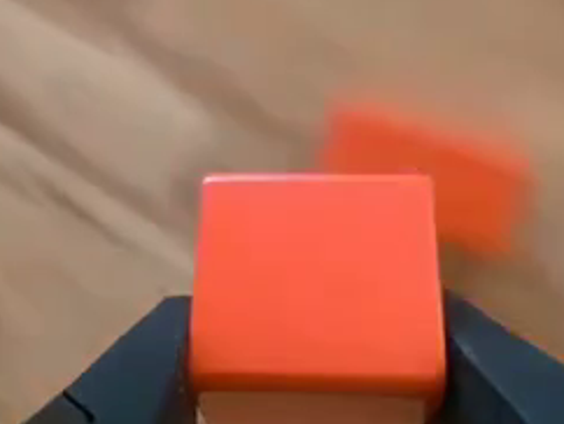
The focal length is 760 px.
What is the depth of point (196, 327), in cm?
8.9
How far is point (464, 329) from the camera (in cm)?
9.1
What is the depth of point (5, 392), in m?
0.280
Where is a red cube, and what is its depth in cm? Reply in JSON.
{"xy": [318, 280], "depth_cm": 9.0}
